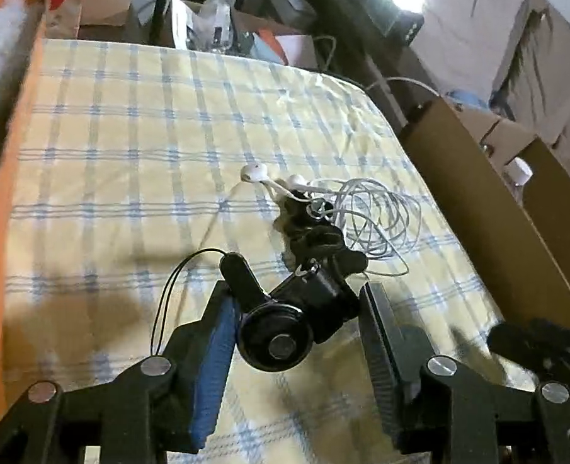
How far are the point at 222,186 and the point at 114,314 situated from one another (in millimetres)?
118

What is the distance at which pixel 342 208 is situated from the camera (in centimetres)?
29.0

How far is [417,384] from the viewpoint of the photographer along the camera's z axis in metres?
0.079

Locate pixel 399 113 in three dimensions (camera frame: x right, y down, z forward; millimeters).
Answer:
(182, -187, 581)

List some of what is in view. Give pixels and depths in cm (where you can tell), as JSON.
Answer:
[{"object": "cord", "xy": [369, 211]}, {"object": "yellow checked tablecloth", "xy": [150, 141], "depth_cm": 25.9}]

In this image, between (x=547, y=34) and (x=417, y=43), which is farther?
(x=547, y=34)

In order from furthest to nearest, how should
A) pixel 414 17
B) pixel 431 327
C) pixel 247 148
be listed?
pixel 414 17 → pixel 247 148 → pixel 431 327

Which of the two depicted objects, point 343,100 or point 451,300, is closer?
point 451,300

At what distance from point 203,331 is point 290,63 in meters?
0.772

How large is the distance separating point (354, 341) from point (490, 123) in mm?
381

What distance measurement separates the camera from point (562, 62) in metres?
1.143

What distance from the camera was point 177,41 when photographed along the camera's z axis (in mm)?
573

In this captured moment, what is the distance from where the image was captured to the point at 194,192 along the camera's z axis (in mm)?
248

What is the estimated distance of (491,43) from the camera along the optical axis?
3.163ft

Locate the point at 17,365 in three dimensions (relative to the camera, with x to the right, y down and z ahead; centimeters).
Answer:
(-12.4, 6.6, 14.3)

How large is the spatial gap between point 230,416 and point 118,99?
23.6 centimetres

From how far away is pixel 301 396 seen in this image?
0.193 meters

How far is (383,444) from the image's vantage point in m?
0.190
